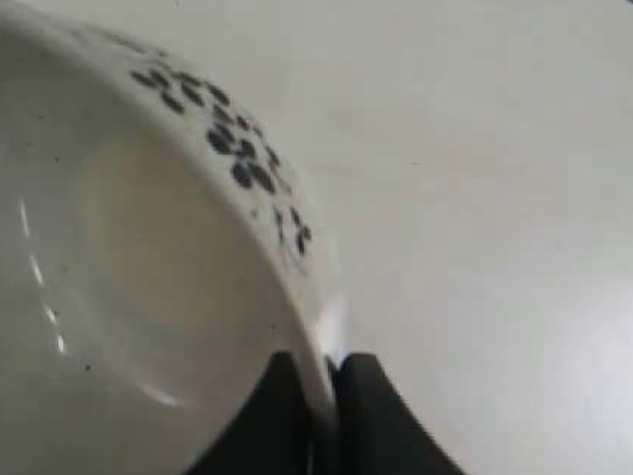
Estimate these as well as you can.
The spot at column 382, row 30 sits 42.3 centimetres from the camera.
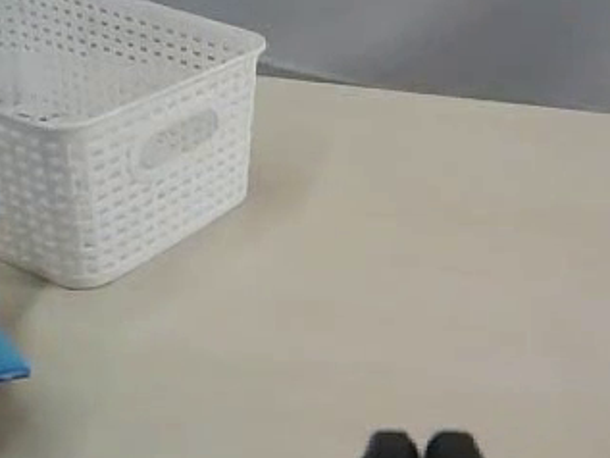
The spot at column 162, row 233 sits 49.5 centimetres from the camera.
